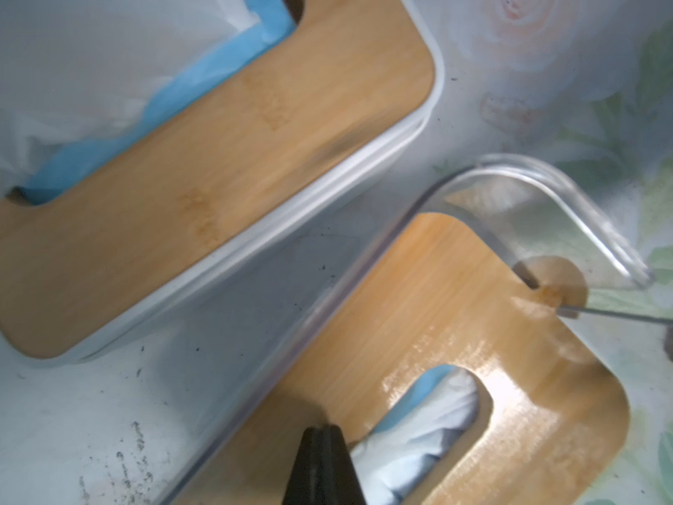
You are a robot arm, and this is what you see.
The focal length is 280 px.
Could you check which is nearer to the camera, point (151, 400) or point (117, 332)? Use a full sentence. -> Between point (151, 400) and point (117, 332), the lens is nearest to point (117, 332).
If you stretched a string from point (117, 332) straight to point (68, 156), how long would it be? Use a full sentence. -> The actual distance between point (117, 332) and point (68, 156) is close to 5.5 cm.
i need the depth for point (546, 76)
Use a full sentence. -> Along the camera's viewing axis, point (546, 76) is 17.8 cm out.
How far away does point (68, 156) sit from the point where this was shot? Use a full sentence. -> The distance between the lens and point (68, 156) is 8.9 cm.
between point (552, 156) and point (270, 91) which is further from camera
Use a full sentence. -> Of point (552, 156) and point (270, 91), the more distant from the viewpoint is point (552, 156).
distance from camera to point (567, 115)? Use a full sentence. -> Point (567, 115) has a depth from the camera of 17.9 cm.
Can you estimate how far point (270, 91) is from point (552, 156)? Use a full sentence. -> A string stretched from point (552, 156) to point (270, 91) would measure 17.1 cm.
